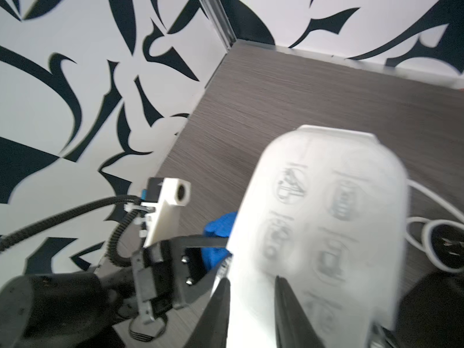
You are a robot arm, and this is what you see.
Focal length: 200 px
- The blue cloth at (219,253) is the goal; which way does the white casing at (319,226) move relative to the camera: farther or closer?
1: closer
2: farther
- 2
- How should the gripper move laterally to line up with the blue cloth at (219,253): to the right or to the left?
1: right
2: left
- 2
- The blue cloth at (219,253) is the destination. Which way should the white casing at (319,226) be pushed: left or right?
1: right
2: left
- 2
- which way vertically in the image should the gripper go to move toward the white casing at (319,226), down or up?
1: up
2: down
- 1
